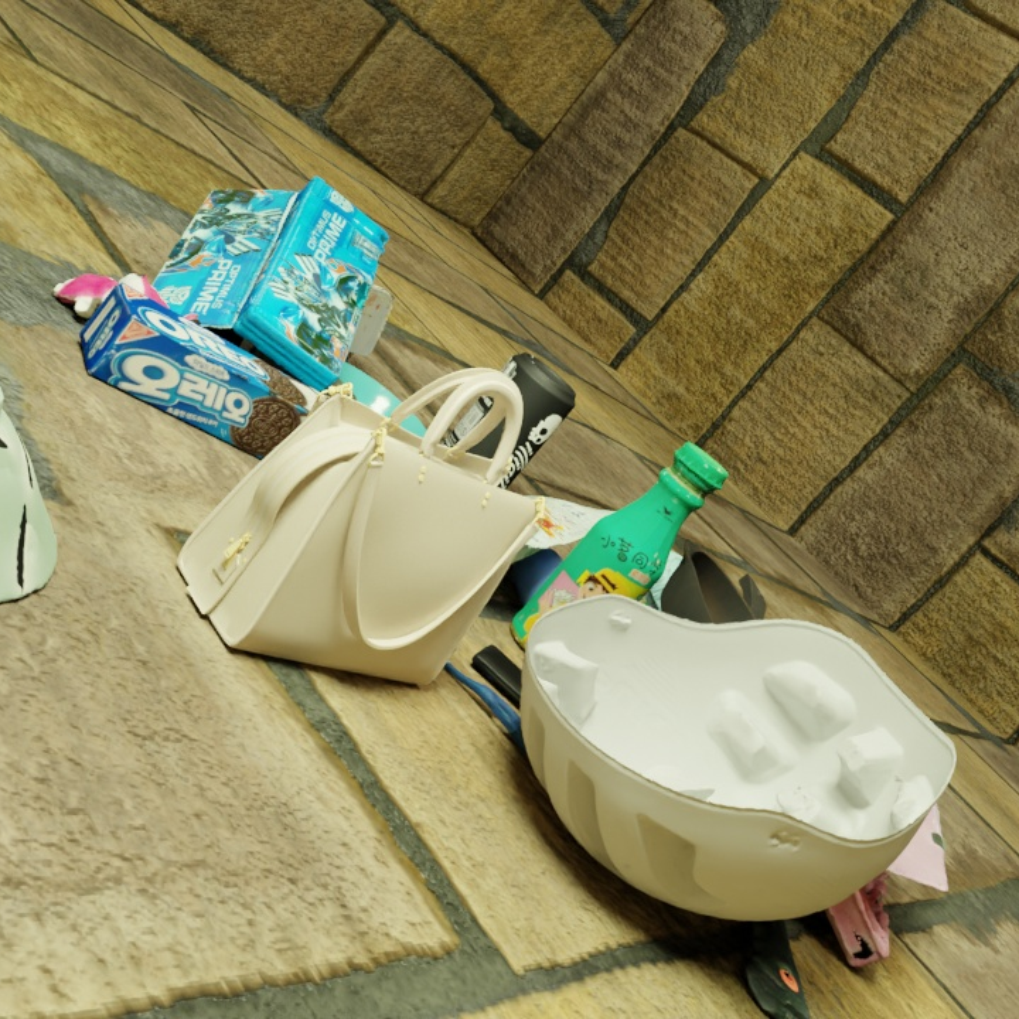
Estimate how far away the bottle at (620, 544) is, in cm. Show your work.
Endpoints: (703, 451), (524, 645)
Physical size: about 21.1 cm
Size in pixels = sqrt((703 - 524)^2 + (645 - 451)^2) = 264 px
Focal length: about 1300 px
Depth = focal length * physical size / size in pixels = 1300 * 21.1 / 264 = 103.9 cm
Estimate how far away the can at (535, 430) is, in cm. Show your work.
Endpoints: (548, 365), (471, 453)
Physical size: about 11.8 cm
Size in pixels = sqrt((548 - 471)^2 + (453 - 365)^2) = 117 px
Depth = focal length * physical size / size in pixels = 1300 * 11.8 / 117 = 131.1 cm
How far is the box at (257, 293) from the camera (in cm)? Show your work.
Endpoints: (191, 218), (362, 314)
Physical size: about 16.6 cm
Size in pixels = sqrt((362 - 191)^2 + (314 - 218)^2) = 196 px
Depth = focal length * physical size / size in pixels = 1300 * 16.6 / 196 = 110.1 cm
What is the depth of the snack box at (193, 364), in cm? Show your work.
Endpoints: (94, 309), (284, 438)
Physical size: about 17.1 cm
Size in pixels = sqrt((284 - 94)^2 + (438 - 309)^2) = 230 px
Depth = focal length * physical size / size in pixels = 1300 * 17.1 / 230 = 96.7 cm
